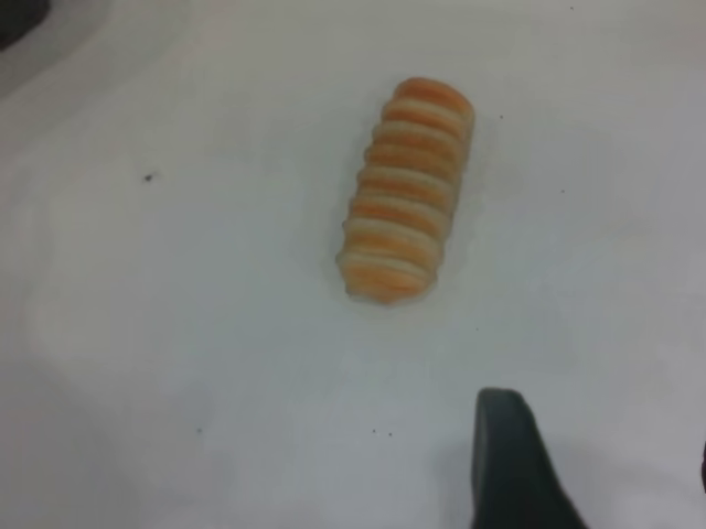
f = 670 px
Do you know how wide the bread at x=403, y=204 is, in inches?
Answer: 2.4 in
